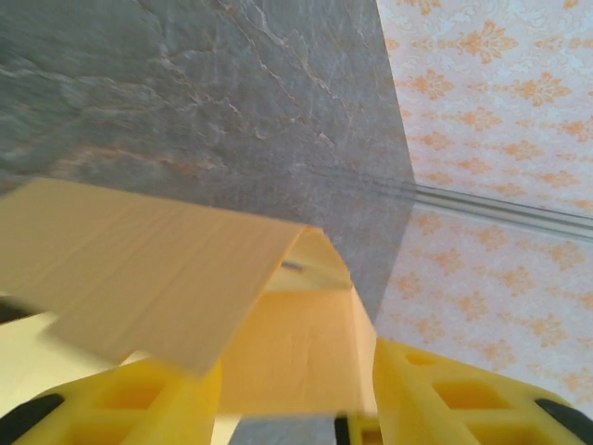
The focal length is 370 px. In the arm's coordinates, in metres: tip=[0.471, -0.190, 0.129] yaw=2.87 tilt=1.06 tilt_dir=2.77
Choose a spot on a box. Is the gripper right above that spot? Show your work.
Box: pixel (296, 338)
Spot straight below the gripper: (277, 349)
Offset right in the image ≈ 0.007 m
Offset up in the image ≈ -0.002 m
Image right, in the arm's axes = (cos(yaw), sin(yaw)) = (cos(2.87), sin(2.87)) = (-0.963, 0.268)
Image up, in the arm's axes = (-sin(yaw), cos(yaw)) = (-0.268, -0.963)
Move = offset right × image right + offset up × image up = 0.007 × (-0.963, 0.268) + (-0.002) × (-0.268, -0.963) = (-0.006, 0.004) m
Goal = tip + move = (0.471, -0.190) + (-0.006, 0.004) = (0.465, -0.186) m
Distance to move = √((-0.006)² + 0.004²) = 0.007 m
Lined up (within 0.02 m)? 0.007 < 0.02, so yes
